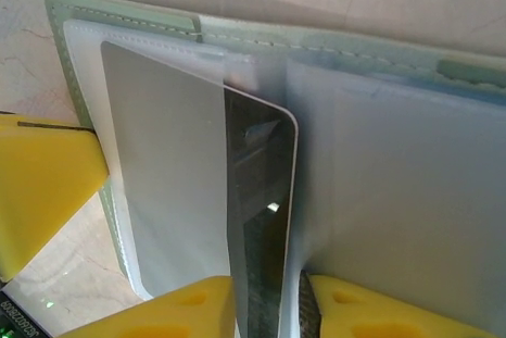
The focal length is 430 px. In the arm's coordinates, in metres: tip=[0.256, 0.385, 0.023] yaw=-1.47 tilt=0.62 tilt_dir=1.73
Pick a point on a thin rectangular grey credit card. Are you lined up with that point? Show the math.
Thin rectangular grey credit card: at (168, 146)
Where the gripper would land if lowered vertically: (278, 286)
Offset right in the picture ≈ -0.034 m
Offset up in the picture ≈ 0.024 m
Picture right, in the arm's axes = (cos(yaw), sin(yaw)) = (cos(-1.47), sin(-1.47)) = (0.101, -0.995)
Picture up, in the arm's axes = (-sin(yaw), cos(yaw)) = (0.995, 0.101)
Move = offset right · picture right + offset up · picture up = -0.034 · (0.101, -0.995) + 0.024 · (0.995, 0.101) = (0.020, 0.036) m
New position = tip + move = (0.256, 0.385) + (0.020, 0.036) = (0.276, 0.421) m
Distance to move = √(0.020² + 0.036²) = 0.041 m
Lined up (within 0.02 m)? 0.041 ≥ 0.02, so no
